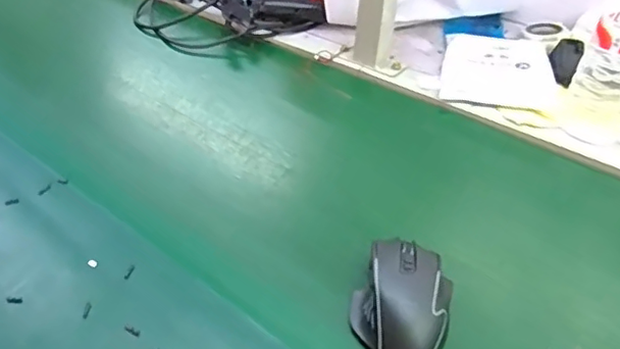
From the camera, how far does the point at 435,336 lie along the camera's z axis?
18.45 inches

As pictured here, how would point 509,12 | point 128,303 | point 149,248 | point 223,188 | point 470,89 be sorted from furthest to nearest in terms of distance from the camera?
point 509,12
point 470,89
point 223,188
point 149,248
point 128,303

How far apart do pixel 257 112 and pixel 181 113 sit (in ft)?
0.32

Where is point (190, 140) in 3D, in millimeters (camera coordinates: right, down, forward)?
(-143, -40, 662)

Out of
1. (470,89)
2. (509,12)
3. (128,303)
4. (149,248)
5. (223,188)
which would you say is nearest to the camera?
(128,303)

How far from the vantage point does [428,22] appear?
90.9cm

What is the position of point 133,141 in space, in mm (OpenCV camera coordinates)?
(-206, -38, 641)

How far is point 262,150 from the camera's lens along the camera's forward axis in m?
0.66

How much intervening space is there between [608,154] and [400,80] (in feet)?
0.82

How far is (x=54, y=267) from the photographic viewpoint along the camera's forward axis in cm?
49.5

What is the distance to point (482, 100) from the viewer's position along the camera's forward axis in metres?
0.74

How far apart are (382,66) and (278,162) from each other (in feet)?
0.80

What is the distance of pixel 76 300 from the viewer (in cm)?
47.1

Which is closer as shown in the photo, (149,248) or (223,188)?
(149,248)

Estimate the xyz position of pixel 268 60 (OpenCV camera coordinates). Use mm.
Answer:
(-65, -175, 865)

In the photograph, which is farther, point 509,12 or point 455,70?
point 509,12

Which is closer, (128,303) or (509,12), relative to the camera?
(128,303)

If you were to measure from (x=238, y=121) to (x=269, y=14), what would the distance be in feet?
0.82

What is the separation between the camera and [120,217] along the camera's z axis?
552mm

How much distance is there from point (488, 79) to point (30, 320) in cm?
60.0

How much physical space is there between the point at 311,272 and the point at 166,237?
0.458 ft

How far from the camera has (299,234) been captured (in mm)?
568

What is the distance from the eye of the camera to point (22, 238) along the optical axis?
51.9 centimetres
